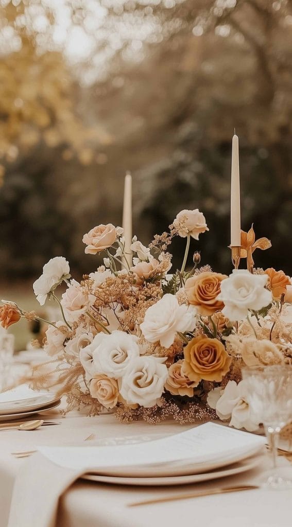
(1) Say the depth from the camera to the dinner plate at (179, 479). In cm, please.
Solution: 114.8 cm
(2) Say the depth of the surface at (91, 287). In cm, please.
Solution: 164.0 cm
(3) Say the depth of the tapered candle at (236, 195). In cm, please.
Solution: 154.3 cm
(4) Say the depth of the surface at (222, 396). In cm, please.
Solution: 146.8 cm
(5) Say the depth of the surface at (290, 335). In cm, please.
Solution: 155.2 cm
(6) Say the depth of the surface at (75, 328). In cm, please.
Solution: 168.0 cm
